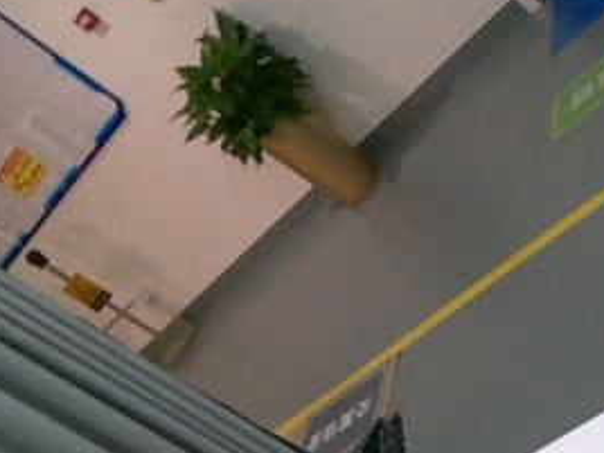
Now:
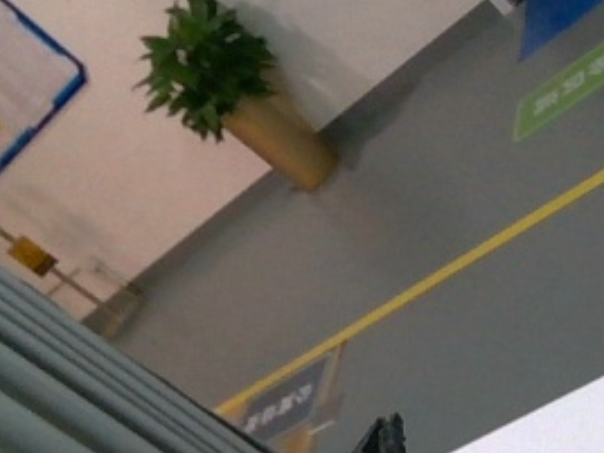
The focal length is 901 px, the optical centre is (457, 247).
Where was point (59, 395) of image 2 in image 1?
[122, 428]
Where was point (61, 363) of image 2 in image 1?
[122, 396]
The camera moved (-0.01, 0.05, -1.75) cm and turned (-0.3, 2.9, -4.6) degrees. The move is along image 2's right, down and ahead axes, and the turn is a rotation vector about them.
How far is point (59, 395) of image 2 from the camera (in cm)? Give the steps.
In image 1: (122, 428)
Lens distortion: small
Corrected for the turn = (122, 428) rotated by (0.3, -2.9, 4.6) degrees = (56, 397)
Shift in x = 56 - 59 = -3 px, too small to triangulate
Estimated depth ≈ 188.0 cm
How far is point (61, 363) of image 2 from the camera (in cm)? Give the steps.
In image 1: (122, 396)
Lens distortion: small
Corrected for the turn = (122, 396) rotated by (0.3, -2.9, 4.6) degrees = (58, 364)
Shift in x = 58 - 61 = -3 px, too small to triangulate
Estimated depth ≈ 194.9 cm
